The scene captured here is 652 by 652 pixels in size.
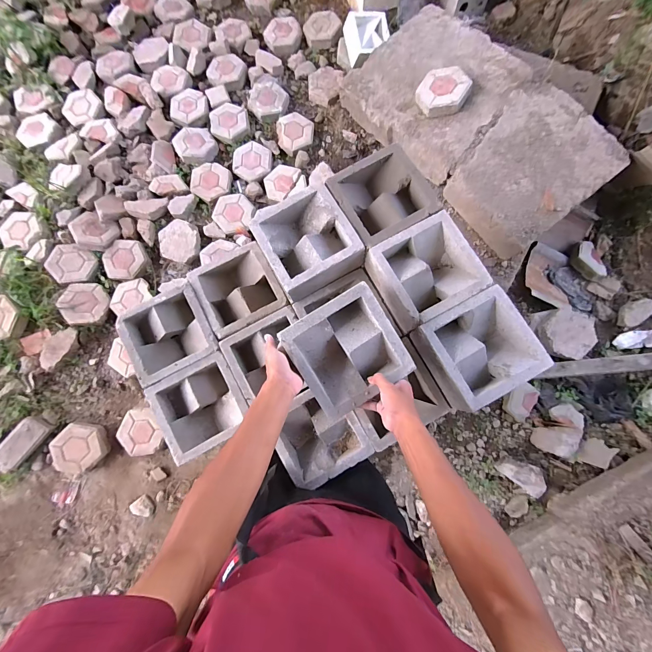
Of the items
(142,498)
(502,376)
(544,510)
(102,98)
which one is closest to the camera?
(502,376)

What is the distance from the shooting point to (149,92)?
1658 millimetres

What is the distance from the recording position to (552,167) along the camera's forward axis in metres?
1.206

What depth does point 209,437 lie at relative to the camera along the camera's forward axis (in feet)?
2.398

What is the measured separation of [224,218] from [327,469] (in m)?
1.317

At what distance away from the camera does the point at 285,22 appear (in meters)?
1.721

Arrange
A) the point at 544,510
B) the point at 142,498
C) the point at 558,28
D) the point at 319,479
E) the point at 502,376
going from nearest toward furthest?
the point at 502,376
the point at 319,479
the point at 544,510
the point at 142,498
the point at 558,28

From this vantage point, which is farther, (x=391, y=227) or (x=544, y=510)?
(x=544, y=510)

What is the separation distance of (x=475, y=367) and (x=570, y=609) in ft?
2.992

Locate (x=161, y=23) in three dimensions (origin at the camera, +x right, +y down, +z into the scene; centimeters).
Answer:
(-97.1, -179.0, 178.2)

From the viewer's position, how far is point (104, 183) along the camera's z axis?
154.6cm

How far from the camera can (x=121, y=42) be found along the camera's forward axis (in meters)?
1.775

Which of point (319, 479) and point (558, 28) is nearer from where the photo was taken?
point (319, 479)

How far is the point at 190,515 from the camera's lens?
1.193 ft

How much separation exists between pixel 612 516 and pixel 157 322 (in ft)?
4.919

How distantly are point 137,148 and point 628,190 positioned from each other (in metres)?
2.437

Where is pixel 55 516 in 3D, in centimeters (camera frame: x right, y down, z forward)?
(-112.4, 79.1, 125.2)

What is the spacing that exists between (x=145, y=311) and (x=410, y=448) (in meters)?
0.686

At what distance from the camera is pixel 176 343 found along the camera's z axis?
798mm

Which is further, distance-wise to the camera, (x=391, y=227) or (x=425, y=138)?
(x=425, y=138)

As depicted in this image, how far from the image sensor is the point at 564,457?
3.975ft

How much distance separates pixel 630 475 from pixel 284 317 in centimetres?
129.3

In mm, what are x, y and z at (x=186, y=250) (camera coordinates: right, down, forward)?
(-696, -378, 1506)
